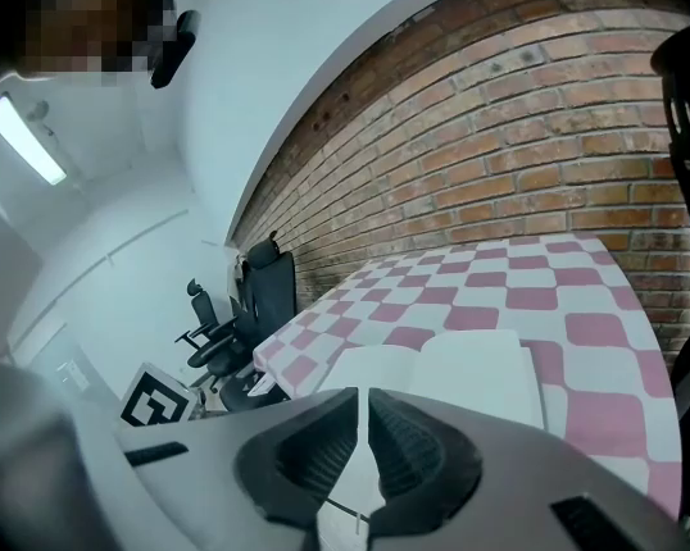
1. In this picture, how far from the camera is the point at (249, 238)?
1983 millimeters
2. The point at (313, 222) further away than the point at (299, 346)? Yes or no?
yes
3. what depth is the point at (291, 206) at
1127 millimeters
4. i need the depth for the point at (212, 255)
2425 millimeters
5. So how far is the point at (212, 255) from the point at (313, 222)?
2145 millimeters
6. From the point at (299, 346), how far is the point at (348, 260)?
622 millimeters
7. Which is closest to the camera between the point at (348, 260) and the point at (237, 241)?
the point at (348, 260)
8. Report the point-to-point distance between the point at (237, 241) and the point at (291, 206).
1630 millimeters
